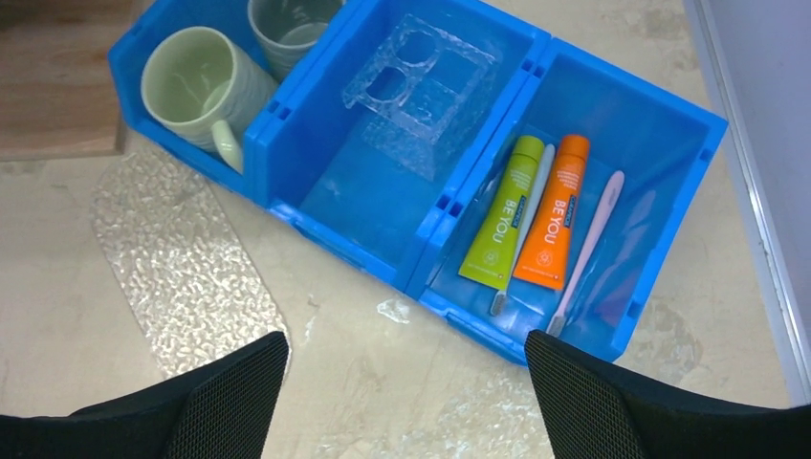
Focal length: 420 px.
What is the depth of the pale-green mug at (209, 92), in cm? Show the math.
True size ≈ 8.9 cm
Opposite edges: (182, 137), (237, 46)
Size in the image = √((237 − 182)² + (137 − 46)²) = 106 px
Depth = focal length × true size / size in the image = 420 × 8.9 / 106 = 35.3 cm
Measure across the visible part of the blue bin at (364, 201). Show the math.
True size ≈ 14.9 cm
Opposite edges: (312, 67), (473, 163)
Size in the image = √((473 − 312)² + (163 − 67)²) = 187 px
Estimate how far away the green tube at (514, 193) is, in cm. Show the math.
True size ≈ 14.9 cm
Opposite edges: (481, 283), (535, 138)
Size in the image = √((535 − 481)² + (283 − 138)²) = 155 px
Depth = focal length × true size / size in the image = 420 × 14.9 / 155 = 40.4 cm
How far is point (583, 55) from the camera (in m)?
0.331
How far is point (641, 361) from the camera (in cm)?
37.8
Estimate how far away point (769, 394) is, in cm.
37.1
